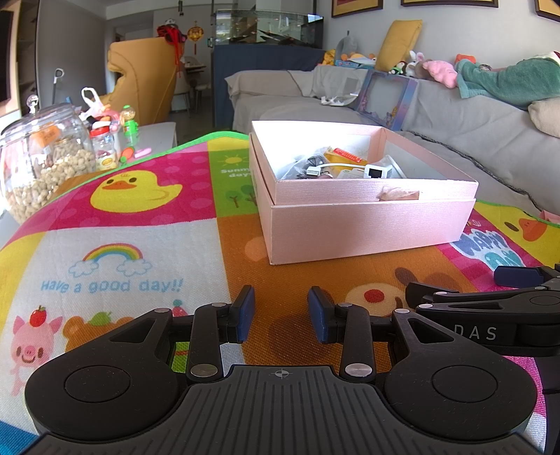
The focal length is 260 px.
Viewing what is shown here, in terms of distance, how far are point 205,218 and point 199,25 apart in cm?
575.2

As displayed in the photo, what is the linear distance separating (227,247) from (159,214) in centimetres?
9.6

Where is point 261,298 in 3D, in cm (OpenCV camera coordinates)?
(-1.3, 4.5, 17.2)

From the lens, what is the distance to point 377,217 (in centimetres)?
19.0

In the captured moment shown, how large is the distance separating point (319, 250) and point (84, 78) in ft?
13.965

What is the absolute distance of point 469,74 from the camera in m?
0.687

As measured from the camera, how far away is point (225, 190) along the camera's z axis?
0.299 meters

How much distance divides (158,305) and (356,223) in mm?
153

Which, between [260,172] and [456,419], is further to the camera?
[260,172]

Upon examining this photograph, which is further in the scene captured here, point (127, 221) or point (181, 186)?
point (181, 186)

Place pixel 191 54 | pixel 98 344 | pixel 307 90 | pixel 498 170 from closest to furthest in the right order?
pixel 98 344 → pixel 498 170 → pixel 307 90 → pixel 191 54

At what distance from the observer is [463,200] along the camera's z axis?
0.200m

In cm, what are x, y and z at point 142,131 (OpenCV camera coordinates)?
(-68.2, -49.1, 109.8)

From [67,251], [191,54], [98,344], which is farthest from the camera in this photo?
[191,54]

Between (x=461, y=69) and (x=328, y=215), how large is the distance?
110.8 cm

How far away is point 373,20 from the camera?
132.7cm

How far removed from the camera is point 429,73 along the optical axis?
0.905 meters

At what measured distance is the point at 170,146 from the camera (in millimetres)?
861

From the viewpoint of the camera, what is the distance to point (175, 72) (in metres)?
1.635

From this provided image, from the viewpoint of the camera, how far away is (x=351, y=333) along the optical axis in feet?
0.263

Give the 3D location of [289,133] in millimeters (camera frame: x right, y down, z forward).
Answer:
(12, -129, 330)

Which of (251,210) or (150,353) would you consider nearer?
(150,353)

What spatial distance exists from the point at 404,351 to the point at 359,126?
343 millimetres
